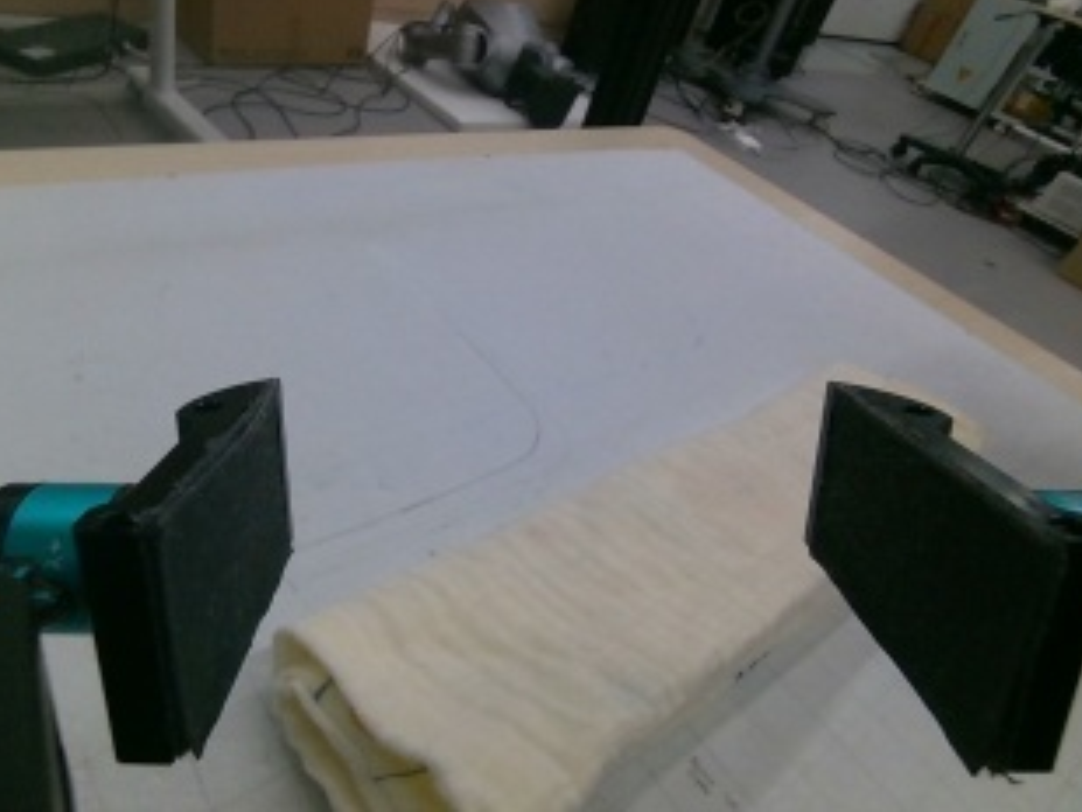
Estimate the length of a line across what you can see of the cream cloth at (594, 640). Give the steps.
Actual size ≈ 6.8 cm
Edge pixels: (535, 515), (640, 736)
Size in pixels = √((640 − 535)² + (736 − 515)²) = 245 px
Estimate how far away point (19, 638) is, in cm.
5.9
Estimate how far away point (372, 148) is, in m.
0.489
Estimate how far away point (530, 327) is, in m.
0.350
